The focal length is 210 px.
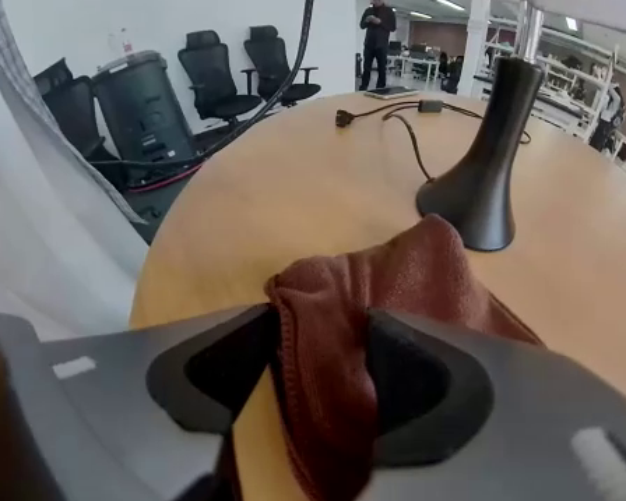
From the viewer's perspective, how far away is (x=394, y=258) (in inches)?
4.51

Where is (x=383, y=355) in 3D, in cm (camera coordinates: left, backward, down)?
(-2.8, -8.3, 4.4)

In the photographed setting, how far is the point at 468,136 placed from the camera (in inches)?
10.48

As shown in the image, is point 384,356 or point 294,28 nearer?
point 384,356

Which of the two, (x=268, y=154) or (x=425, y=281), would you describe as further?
(x=268, y=154)

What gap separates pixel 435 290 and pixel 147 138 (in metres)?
1.881

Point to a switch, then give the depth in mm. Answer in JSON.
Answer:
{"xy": [431, 108], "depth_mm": 336}

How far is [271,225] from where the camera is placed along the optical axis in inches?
6.91

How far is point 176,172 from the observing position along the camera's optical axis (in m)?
1.469

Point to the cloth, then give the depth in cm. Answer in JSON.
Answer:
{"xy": [358, 317], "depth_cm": 10.5}

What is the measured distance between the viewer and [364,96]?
1.414ft

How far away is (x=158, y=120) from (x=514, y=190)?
1.888 m

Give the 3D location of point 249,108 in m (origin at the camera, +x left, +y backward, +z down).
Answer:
(0.556, -1.476, -1.175)

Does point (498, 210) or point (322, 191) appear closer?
point (498, 210)

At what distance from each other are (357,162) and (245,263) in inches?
6.67

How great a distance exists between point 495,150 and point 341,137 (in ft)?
0.701

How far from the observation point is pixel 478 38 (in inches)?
57.43

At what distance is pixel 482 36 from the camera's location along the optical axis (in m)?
1.406

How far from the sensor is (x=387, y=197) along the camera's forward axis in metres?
0.186
